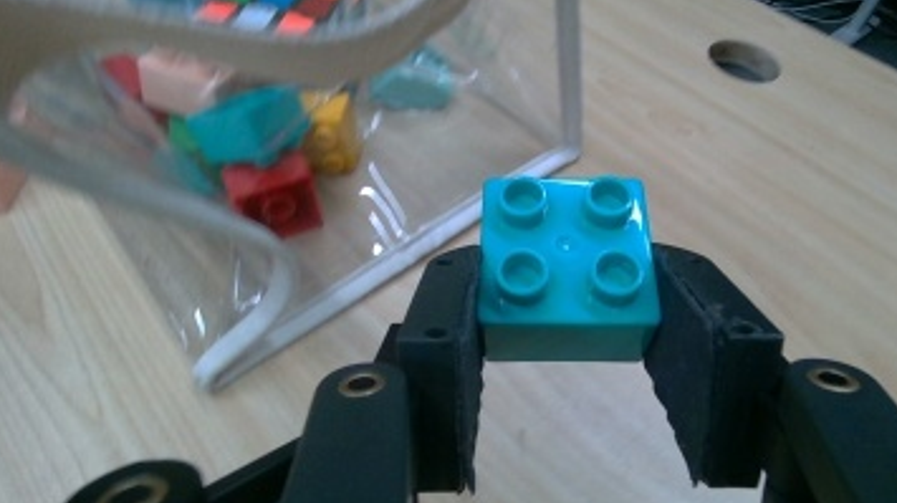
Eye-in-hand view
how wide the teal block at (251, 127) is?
I'd say 0.028 meters.

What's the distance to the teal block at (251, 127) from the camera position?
The teal block at (251, 127) sits about 0.208 meters away.

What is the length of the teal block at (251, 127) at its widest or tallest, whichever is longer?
Somewhere around 0.042 meters.

